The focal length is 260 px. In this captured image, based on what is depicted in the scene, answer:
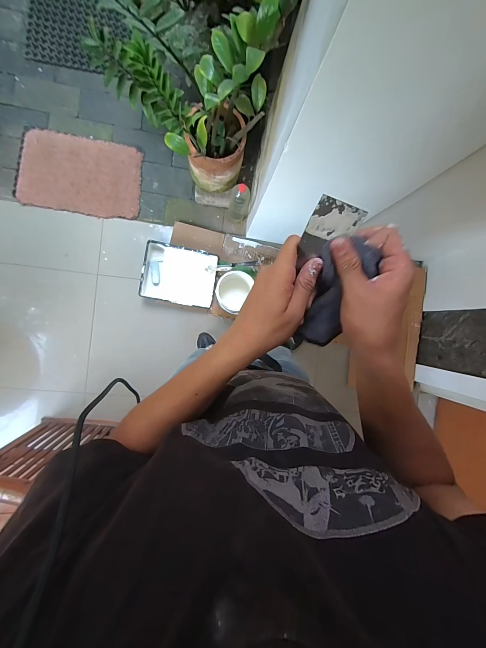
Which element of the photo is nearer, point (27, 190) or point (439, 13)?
point (439, 13)

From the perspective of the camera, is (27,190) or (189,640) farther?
(27,190)

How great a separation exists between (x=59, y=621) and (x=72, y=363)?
4.519ft

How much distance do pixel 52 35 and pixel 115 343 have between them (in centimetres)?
155.8

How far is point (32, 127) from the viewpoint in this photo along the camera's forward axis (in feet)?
4.21

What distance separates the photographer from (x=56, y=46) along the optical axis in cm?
131.2

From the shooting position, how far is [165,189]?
1.38 metres

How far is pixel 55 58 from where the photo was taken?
131.3 cm

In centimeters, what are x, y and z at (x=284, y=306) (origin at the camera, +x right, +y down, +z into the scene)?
(4.0, -1.7, 25.5)

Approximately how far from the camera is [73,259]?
1298 mm

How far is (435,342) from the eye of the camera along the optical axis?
4.552ft

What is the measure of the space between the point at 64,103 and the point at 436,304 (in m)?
2.16

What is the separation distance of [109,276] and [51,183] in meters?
0.53

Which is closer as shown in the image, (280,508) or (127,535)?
(127,535)

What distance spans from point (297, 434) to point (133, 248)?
4.179ft

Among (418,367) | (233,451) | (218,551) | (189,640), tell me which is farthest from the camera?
(418,367)

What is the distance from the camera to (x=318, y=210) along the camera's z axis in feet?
0.76

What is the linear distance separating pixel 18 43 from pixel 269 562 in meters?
2.19

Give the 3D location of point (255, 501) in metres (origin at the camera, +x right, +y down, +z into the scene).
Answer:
(0.010, 0.138, 0.206)

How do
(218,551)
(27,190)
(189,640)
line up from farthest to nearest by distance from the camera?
(27,190), (218,551), (189,640)

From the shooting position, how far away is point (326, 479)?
0.781 feet

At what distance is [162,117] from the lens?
2.876 feet

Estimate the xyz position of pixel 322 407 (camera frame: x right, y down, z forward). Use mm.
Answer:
(109, 114, 361)
